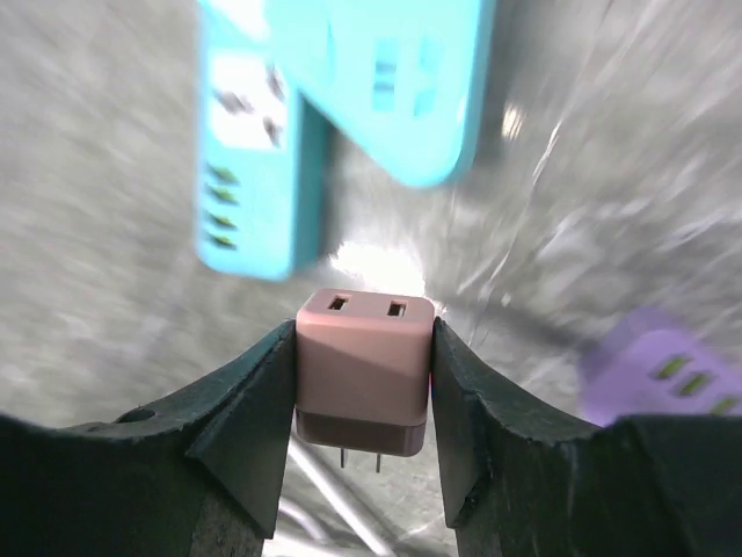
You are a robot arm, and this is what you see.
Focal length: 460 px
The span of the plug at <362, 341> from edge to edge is 38 mm.
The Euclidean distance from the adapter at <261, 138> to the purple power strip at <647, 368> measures 184 mm.
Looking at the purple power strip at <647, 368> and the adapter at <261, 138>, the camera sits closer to the purple power strip.
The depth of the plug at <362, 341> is 128 mm.
